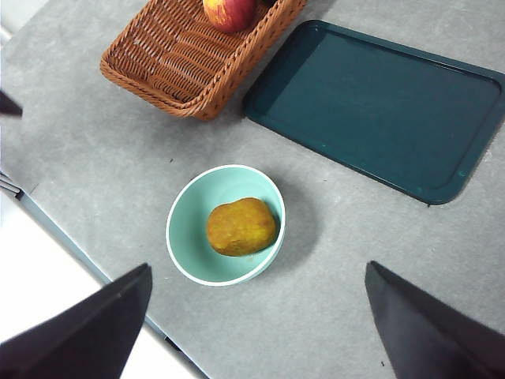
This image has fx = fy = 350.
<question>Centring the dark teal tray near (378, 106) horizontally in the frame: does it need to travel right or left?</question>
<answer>Left.</answer>
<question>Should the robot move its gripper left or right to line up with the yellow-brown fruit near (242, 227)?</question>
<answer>Left.</answer>
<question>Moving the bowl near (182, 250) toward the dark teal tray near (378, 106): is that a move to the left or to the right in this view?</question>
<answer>Right.</answer>
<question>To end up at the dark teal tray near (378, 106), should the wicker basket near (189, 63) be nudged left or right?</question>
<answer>Right.</answer>
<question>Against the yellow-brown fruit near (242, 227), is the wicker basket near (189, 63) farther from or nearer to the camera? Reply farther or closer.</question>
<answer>Farther.</answer>
